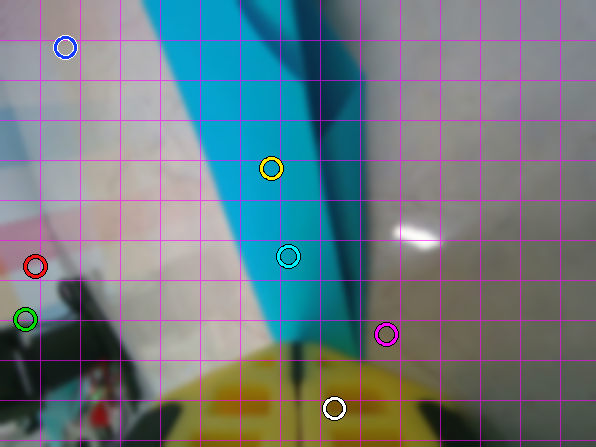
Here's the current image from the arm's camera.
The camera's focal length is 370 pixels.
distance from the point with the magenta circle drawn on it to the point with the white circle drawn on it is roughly 1.7cm
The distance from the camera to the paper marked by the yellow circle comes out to 7.5cm.
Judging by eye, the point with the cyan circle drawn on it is 8.1cm from the camera.
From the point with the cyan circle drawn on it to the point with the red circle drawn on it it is 71.0cm.
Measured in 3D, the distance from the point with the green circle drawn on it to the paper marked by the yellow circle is 76.4cm.
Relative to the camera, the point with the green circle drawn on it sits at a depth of 64.6cm.
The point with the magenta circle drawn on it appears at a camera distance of 7.1cm.
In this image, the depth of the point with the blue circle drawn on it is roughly 19.1cm.
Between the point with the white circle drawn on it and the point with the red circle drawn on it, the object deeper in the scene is the point with the red circle drawn on it.
